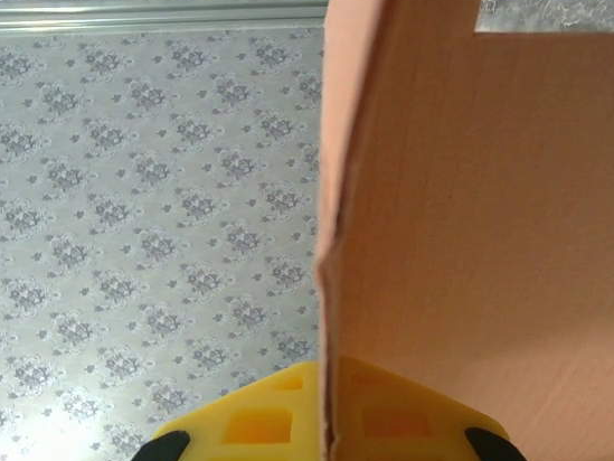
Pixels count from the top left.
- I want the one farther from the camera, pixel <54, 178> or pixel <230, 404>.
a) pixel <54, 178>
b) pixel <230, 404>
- a
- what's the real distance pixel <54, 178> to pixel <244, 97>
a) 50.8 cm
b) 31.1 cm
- b
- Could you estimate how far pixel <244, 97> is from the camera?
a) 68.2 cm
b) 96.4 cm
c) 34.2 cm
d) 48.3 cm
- a
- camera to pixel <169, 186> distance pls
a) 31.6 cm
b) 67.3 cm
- b
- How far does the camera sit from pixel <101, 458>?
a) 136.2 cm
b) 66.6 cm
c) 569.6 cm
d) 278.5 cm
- b
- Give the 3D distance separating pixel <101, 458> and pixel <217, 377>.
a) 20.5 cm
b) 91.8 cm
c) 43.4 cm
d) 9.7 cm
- a
